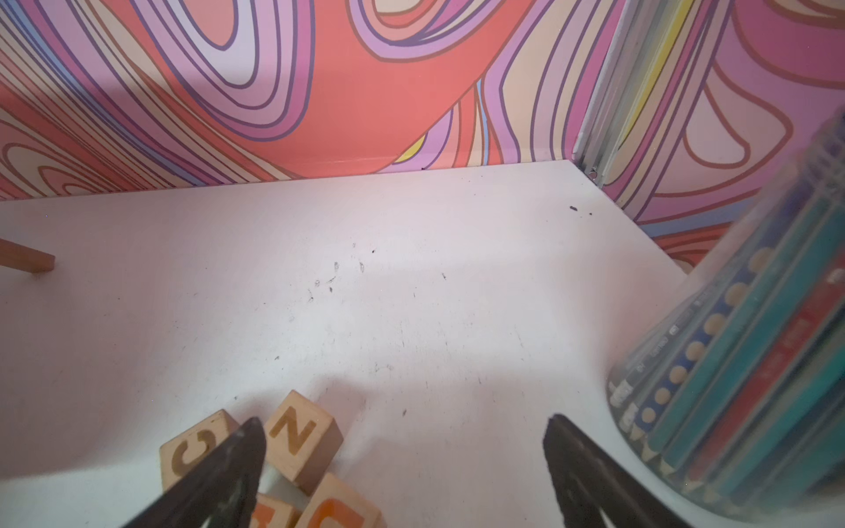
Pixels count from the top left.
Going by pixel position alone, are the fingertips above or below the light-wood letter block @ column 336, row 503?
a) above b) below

a)

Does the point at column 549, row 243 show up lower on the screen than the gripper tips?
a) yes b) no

b)

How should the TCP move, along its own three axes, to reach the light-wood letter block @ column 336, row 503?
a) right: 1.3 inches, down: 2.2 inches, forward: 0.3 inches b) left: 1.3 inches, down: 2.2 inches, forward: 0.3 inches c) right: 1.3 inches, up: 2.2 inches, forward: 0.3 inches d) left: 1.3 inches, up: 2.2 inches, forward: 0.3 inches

b)

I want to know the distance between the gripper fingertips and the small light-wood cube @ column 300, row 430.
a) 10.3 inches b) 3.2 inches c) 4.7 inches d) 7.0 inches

b)

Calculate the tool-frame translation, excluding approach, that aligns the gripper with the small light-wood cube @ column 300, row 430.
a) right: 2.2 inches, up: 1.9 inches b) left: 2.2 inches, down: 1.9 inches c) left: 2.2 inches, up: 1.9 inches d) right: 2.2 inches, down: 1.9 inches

b)

